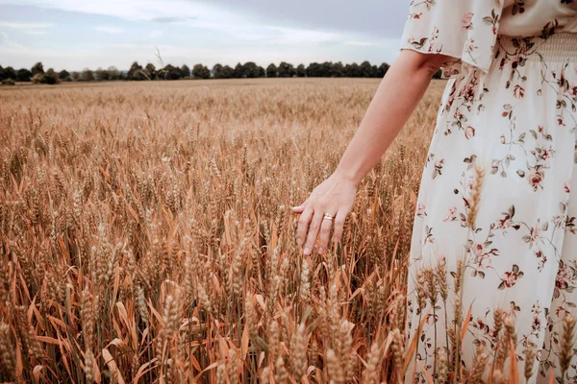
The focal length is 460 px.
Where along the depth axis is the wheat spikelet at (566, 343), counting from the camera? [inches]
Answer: 26 inches
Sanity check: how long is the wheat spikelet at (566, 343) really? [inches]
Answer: 4 inches
